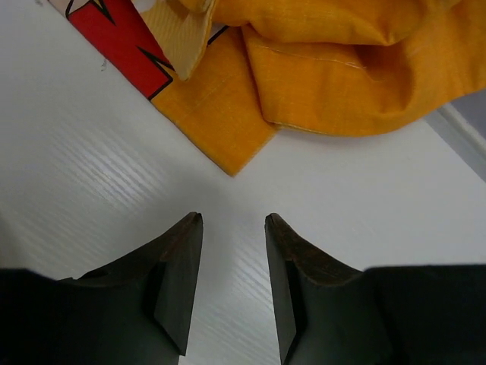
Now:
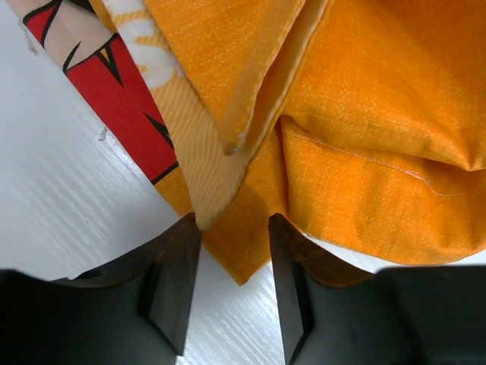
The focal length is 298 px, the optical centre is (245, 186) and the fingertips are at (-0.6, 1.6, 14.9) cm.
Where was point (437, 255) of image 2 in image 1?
[380, 120]
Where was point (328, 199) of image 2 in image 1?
[289, 92]
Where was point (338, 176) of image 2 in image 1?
[294, 74]
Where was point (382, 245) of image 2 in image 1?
[337, 122]
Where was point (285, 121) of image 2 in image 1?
[248, 35]
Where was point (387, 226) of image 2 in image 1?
[338, 105]
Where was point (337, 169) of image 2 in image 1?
[293, 69]
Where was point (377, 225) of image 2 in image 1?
[330, 107]
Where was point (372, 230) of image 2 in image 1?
[328, 111]
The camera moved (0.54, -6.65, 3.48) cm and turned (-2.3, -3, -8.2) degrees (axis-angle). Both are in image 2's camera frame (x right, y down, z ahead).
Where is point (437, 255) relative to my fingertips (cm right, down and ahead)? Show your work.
Same point in image 1: (380, 120)
Lens distortion: small
Without the rotation = (380, 120) rotated by (2.3, 3, 8.2) degrees = (410, 127)
Disparity in y = 127 - 255 = -128 px
Pixels from centre = 127 - 186 = -59 px
Depth = (focal length * move down - pixels from centre * move ahead) / disparity = (298 * (-6.65) - (-59) * 3.48) / (-128) = (-1981.7 - (-205.32)) / (-128) = -1776.38 / (-128) = 13.9 cm
Right of the camera = (x - centre x) * depth / focal length = (437 - 245) * 13.9 / 298 = 9.0 cm
Down from the camera = (y - centre y) * depth / focal length = (255 - 186) * 13.9 / 298 = 3.2 cm
From the fingertips = (right, down, depth) - fingertips = (9.0, 3.2, 13.9) - (-0.6, 1.6, 14.9) = (9.6, 1.6, -1.0) cm
Between the fingers? no
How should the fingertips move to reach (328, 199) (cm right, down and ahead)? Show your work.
Same point in image 1: (289, 92)
Lens distortion: small
Without the rotation = (289, 92) rotated by (2.3, 3, 8.2) degrees = (320, 86)
Disparity in y = 86 - 199 = -113 px
Pixels from centre = 86 - 186 = -100 px
Depth = (focal length * move down - pixels from centre * move ahead) / disparity = (298 * (-6.65) - (-100) * 3.48) / (-113) = (-1981.7 - (-348)) / (-113) = -1633.7 / (-113) = 14.5 cm
Right of the camera = (x - centre x) * depth / focal length = (328 - 245) * 14.5 / 298 = 4.0 cm
Down from the camera = (y - centre y) * depth / focal length = (199 - 186) * 14.5 / 298 = 0.6 cm
From the fingertips = (right, down, depth) - fingertips = (4.0, 0.6, 14.5) - (-0.6, 1.6, 14.9) = (4.6, -1.0, -0.4) cm
Between the fingers? maybe
